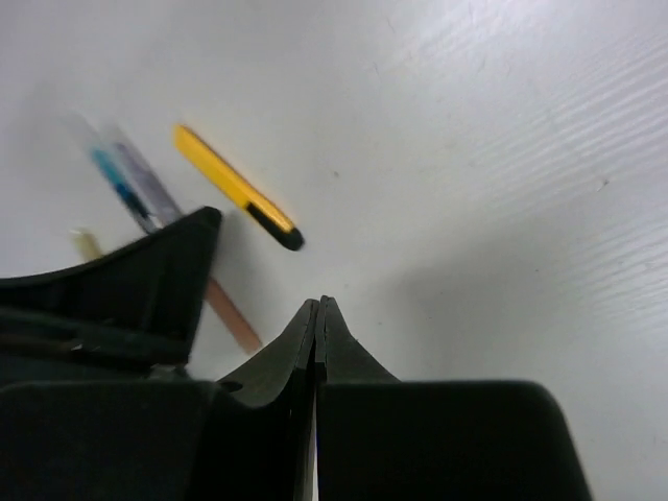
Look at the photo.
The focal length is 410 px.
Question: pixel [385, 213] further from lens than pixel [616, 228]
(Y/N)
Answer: Y.

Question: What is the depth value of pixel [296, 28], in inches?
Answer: 8.1 inches.

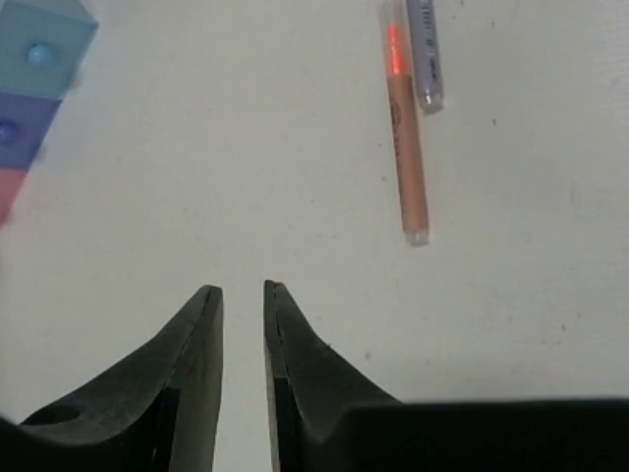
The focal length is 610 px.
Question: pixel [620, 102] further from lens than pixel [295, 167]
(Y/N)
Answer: N.

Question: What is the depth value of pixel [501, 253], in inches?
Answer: 10.8 inches.

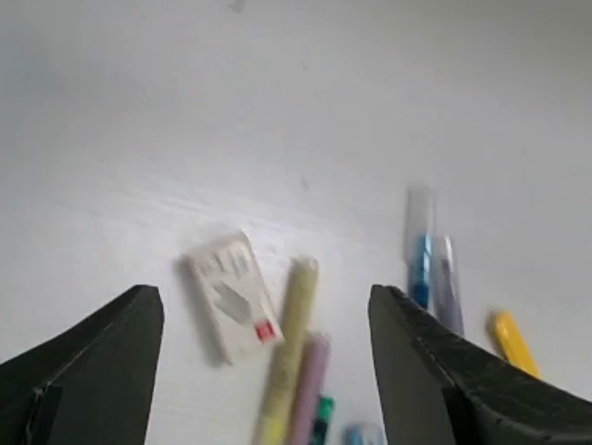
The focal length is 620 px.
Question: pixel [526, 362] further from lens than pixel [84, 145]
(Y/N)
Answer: Y.

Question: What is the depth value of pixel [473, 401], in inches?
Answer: 3.0 inches.

